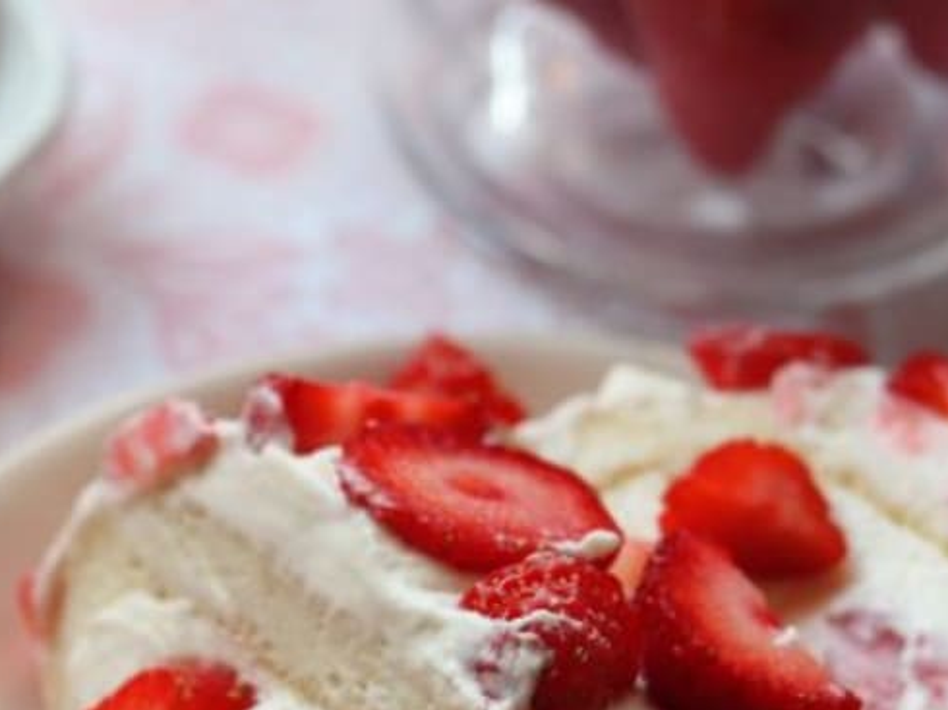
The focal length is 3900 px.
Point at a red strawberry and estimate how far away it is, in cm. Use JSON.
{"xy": [467, 498], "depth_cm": 42.4}
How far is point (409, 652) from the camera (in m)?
0.412
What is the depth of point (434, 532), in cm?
41.8
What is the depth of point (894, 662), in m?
0.436
